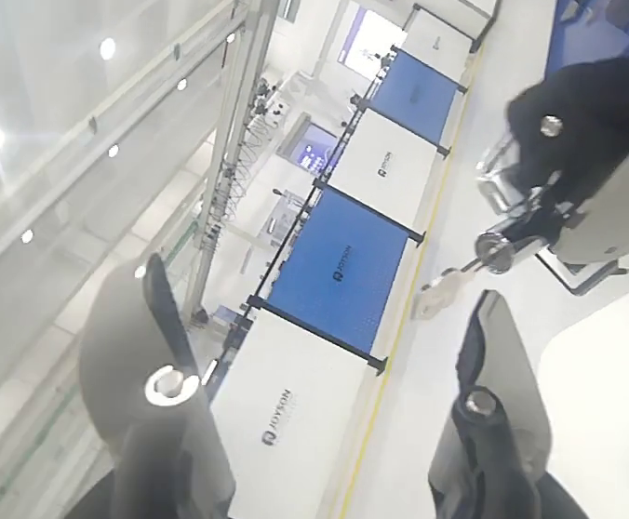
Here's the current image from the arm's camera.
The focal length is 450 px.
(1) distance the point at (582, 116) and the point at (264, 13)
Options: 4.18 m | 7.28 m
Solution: 7.28 m
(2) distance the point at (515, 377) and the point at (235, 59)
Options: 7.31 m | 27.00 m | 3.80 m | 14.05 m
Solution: 7.31 m
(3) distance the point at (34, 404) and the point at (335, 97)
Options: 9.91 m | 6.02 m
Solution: 6.02 m
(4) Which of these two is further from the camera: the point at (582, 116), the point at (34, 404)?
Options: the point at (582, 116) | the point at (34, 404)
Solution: the point at (34, 404)
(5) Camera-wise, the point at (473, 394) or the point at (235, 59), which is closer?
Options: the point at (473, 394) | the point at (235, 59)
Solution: the point at (473, 394)
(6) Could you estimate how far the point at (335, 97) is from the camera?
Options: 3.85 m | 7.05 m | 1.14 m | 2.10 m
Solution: 7.05 m
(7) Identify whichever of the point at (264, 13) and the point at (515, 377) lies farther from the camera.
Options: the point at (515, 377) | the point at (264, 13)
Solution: the point at (264, 13)
